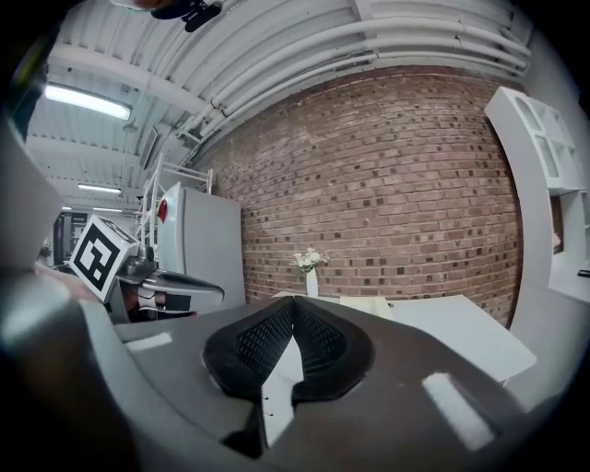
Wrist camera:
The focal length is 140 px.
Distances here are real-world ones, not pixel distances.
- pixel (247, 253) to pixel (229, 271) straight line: 23.8 cm
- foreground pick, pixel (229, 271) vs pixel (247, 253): pixel (229, 271)
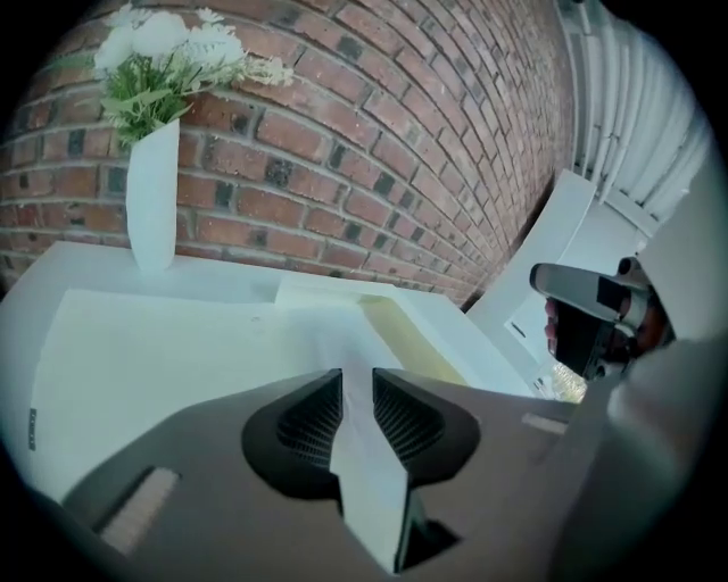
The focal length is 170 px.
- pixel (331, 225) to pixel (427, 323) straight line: 25.8 cm
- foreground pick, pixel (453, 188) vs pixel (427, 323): pixel (427, 323)
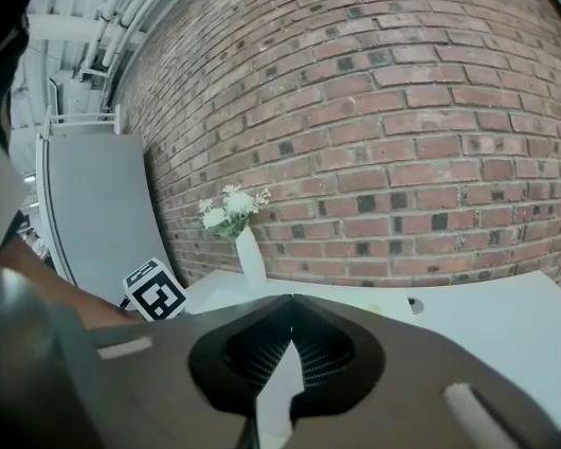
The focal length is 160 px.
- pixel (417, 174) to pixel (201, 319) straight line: 42.5 cm
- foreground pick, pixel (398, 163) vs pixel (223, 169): pixel (398, 163)
